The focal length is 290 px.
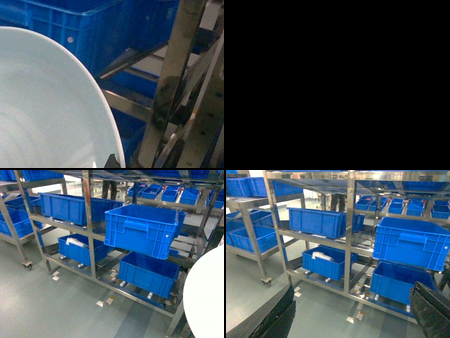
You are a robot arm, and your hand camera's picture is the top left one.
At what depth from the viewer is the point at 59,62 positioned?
13.0 cm

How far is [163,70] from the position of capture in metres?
0.576

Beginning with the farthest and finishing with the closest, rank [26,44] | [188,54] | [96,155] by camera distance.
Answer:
[188,54]
[26,44]
[96,155]

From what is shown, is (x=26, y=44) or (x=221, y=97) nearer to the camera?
(x=26, y=44)

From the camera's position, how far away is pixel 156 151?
26.14 inches

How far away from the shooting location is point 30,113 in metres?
0.141

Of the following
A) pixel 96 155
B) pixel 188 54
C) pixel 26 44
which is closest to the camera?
pixel 96 155

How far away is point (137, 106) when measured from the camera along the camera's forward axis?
0.677m

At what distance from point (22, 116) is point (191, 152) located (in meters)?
0.554

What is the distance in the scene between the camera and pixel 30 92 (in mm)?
143

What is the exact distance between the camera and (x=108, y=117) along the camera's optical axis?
0.332 ft

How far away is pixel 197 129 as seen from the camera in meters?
0.609

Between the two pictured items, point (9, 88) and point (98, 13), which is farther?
point (98, 13)

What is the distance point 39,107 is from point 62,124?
0.056ft

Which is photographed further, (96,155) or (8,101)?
(8,101)

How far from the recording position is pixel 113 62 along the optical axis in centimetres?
84.7

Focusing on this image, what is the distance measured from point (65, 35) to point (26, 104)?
1.430 feet

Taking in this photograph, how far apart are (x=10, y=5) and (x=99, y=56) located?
0.229m

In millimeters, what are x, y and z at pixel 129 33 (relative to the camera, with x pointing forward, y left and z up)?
(868, -48, 146)

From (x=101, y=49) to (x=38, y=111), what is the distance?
55.8 centimetres

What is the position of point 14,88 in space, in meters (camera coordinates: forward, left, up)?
(0.149, 0.051, -0.002)

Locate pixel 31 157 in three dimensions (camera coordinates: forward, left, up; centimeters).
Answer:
(13.2, 3.7, -3.4)

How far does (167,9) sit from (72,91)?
93.3cm
